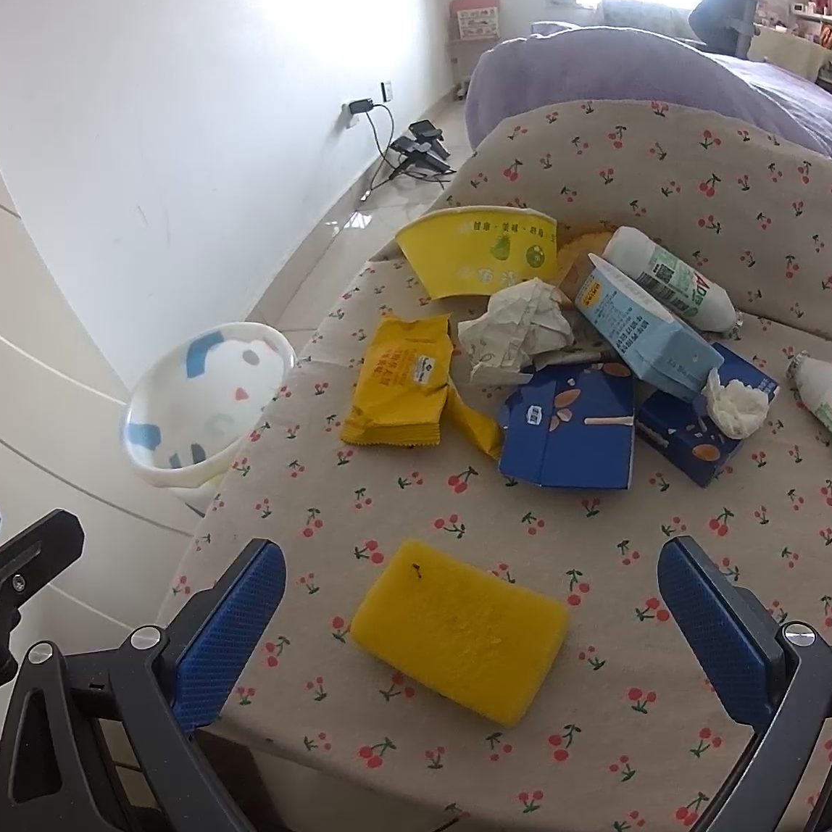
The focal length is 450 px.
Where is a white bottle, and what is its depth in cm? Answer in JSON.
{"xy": [675, 275], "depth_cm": 27.6}
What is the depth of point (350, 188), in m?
1.214
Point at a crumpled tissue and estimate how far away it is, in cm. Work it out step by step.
Location: (515, 333)
Edge pixels: (462, 352), (566, 318)
Apparent span = √((566 − 462)² + (352 − 318)²) = 109 px
True span ≈ 6.6 cm
Distance from the camera = focal length × true span / apparent span = 450 × 6.6 / 109 = 27.2 cm
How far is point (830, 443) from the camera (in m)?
0.236
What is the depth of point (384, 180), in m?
1.396
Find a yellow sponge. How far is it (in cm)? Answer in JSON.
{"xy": [461, 630], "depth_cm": 17.1}
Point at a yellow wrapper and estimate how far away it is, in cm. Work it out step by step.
Location: (403, 383)
Edge pixels: (357, 376), (448, 384)
Apparent span = √((448 − 357)² + (384 − 376)²) = 91 px
True span ≈ 6.0 cm
Distance from the camera = focal length × true span / apparent span = 450 × 6.0 / 91 = 29.7 cm
